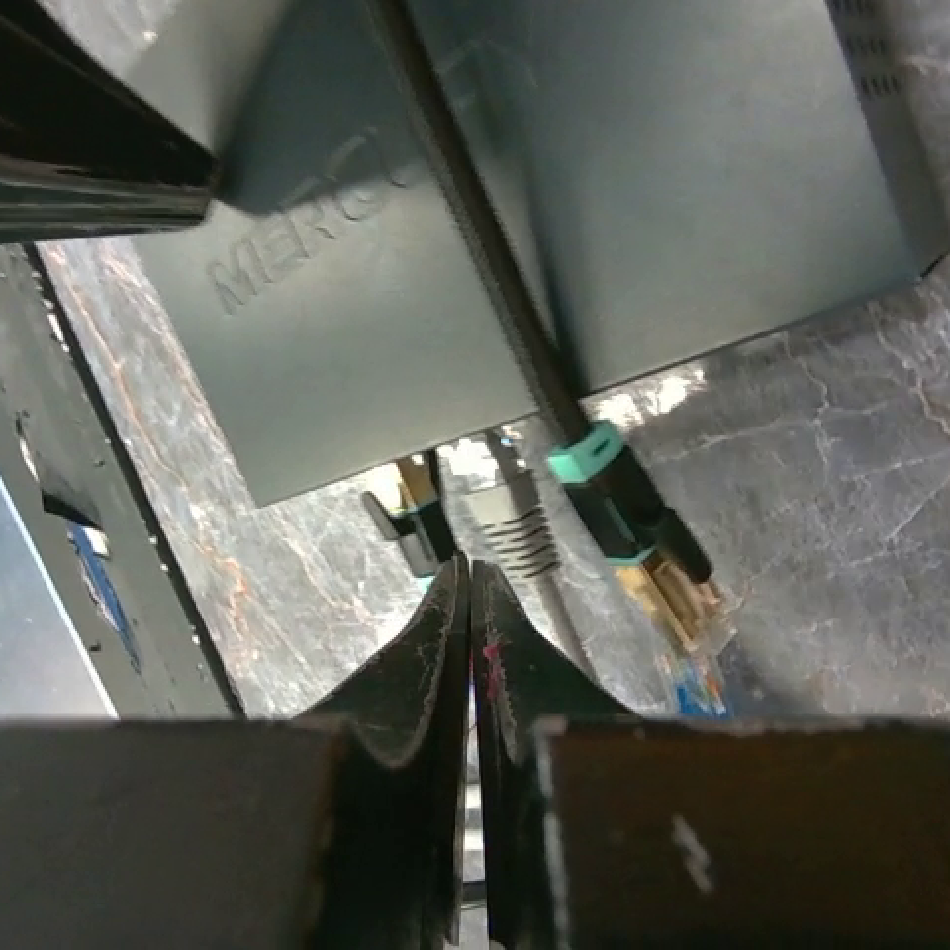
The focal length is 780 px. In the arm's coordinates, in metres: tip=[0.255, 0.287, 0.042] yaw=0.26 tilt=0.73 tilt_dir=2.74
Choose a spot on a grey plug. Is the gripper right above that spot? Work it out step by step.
Grey plug: pixel (515, 523)
Spot straight below the gripper: (516, 549)
Offset right in the picture ≈ 0.000 m
Offset up in the picture ≈ 0.006 m
Picture right, in the arm's axes = (cos(yaw), sin(yaw)) = (cos(0.26), sin(0.26)) = (0.966, 0.257)
Picture up, in the arm's axes = (-sin(yaw), cos(yaw)) = (-0.257, 0.966)
Move = offset right × picture right + offset up × picture up = 0.000 × (0.966, 0.257) + 0.006 × (-0.257, 0.966) = (-0.002, 0.006) m
New position = tip + move = (0.255, 0.287) + (-0.002, 0.006) = (0.253, 0.293) m
Distance to move = √((-0.002)² + 0.006²) = 0.006 m
Lined up (within 0.02 m)? 0.006 < 0.02, so yes
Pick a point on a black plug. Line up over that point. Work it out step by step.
Black plug: pixel (416, 515)
Spot straight below the gripper: (516, 549)
Offset right in the picture ≈ -0.027 m
Offset up in the picture ≈ 0.000 m
Picture right, in the arm's axes = (cos(yaw), sin(yaw)) = (cos(0.26), sin(0.26)) = (0.966, 0.257)
Picture up, in the arm's axes = (-sin(yaw), cos(yaw)) = (-0.257, 0.966)
Move = offset right × picture right + offset up × picture up = -0.027 × (0.966, 0.257) + 0.000 × (-0.257, 0.966) = (-0.026, -0.007) m
New position = tip + move = (0.255, 0.287) + (-0.026, -0.007) = (0.229, 0.280) m
Distance to move = √((-0.026)² + (-0.007)²) = 0.027 m
Lined up before moving (within 0.02 m)? 0.027 ≥ 0.02, so no
